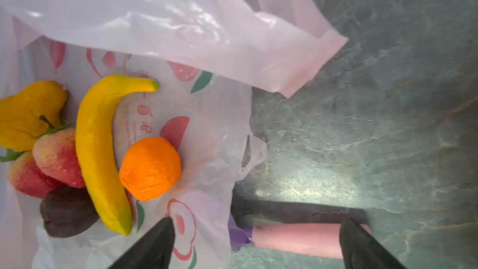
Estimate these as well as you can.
As seen in the photo, from the dark fruit at 64,211 the gripper is off to the right.
Of the two objects the yellow banana and the round orange fruit at 150,168, the farther one from the fingertips is the yellow banana.
Toward the dark fruit at 64,211, the round orange fruit at 150,168 must move in the image in this vertical direction: down.
